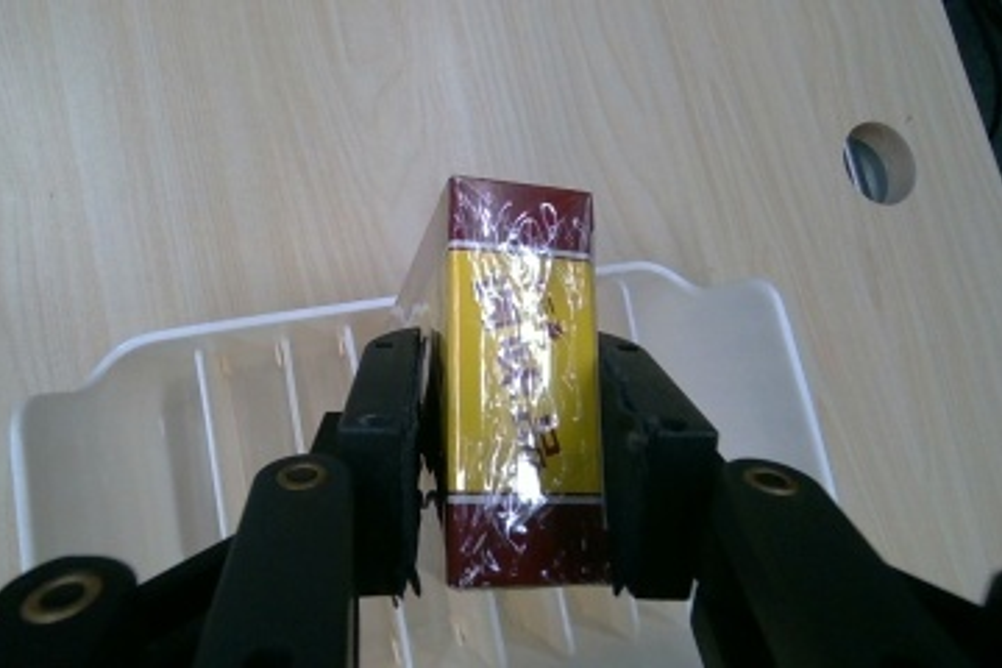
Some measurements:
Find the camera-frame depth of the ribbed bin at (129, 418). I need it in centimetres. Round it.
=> approx. 24 cm
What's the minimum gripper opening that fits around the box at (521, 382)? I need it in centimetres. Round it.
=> approx. 2 cm
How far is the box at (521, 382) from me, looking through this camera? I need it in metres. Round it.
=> approx. 0.09 m
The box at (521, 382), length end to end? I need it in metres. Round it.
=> approx. 0.06 m
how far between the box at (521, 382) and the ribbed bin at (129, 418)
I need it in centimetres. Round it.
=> approx. 21 cm
